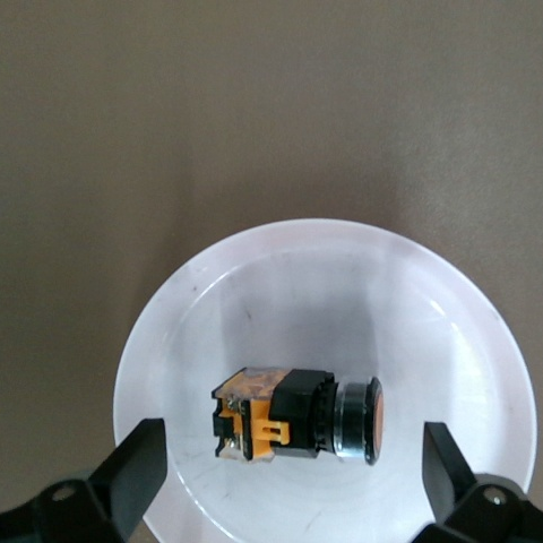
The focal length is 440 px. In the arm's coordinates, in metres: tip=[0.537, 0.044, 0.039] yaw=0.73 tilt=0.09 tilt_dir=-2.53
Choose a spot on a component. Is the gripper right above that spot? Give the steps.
Component: at (273, 412)
Where the gripper would land: (300, 426)
Error right in the image ≈ -0.012 m
Error up in the image ≈ 0.004 m
Image right, in the arm's axes = (cos(yaw), sin(yaw)) = (cos(0.73), sin(0.73)) = (0.745, 0.667)
Image up, in the arm's axes = (-sin(yaw), cos(yaw)) = (-0.667, 0.745)
Move = error right × image right + error up × image up = -0.012 × (0.745, 0.667) + 0.004 × (-0.667, 0.745) = (-0.012, -0.005) m
Goal = tip + move = (0.537, 0.044) + (-0.012, -0.005) = (0.525, 0.039) m
Distance to move = √((-0.012)² + (-0.005)²) = 0.013 m
Lined up (within 0.02 m)? 0.013 < 0.02, so yes
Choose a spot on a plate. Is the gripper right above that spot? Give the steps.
Plate: at (345, 299)
Where the gripper would land: (300, 426)
Error right in the image ≈ 0.016 m
Error up in the image ≈ 0.043 m
Image right, in the arm's axes = (cos(yaw), sin(yaw)) = (cos(0.73), sin(0.73)) = (0.745, 0.667)
Image up, in the arm's axes = (-sin(yaw), cos(yaw)) = (-0.667, 0.745)
Move = error right × image right + error up × image up = 0.016 × (0.745, 0.667) + 0.043 × (-0.667, 0.745) = (-0.017, 0.043) m
Goal = tip + move = (0.537, 0.044) + (-0.017, 0.043) = (0.520, 0.087) m
Distance to move = √((-0.017)² + 0.043²) = 0.046 m
Lined up (within 0.02 m)? 0.046 ≥ 0.02, so no
